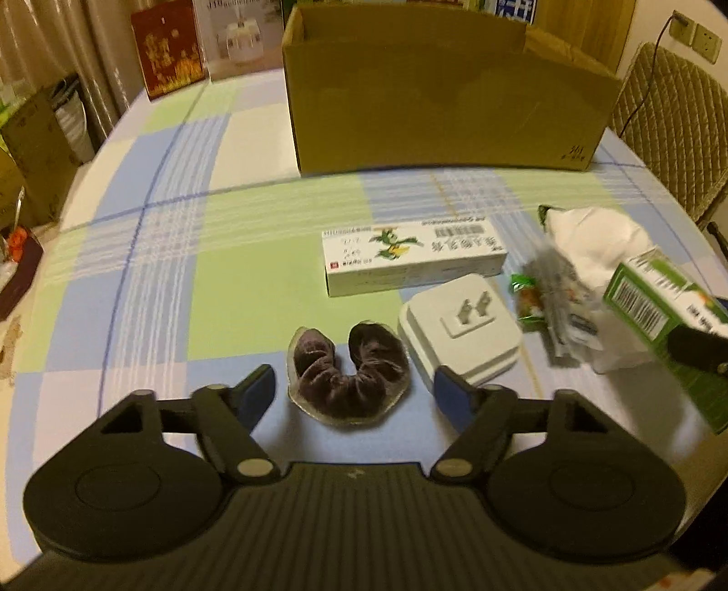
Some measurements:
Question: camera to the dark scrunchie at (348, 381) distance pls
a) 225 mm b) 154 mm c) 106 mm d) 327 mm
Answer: b

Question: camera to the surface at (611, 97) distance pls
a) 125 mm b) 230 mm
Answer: b

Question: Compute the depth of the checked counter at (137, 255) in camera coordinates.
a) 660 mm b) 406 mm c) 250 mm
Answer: c

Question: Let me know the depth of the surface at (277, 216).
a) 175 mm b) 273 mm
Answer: b

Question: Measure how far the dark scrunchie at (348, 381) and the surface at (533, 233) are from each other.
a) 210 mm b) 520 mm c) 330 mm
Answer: a

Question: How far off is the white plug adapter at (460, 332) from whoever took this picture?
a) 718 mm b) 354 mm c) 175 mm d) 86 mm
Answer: c

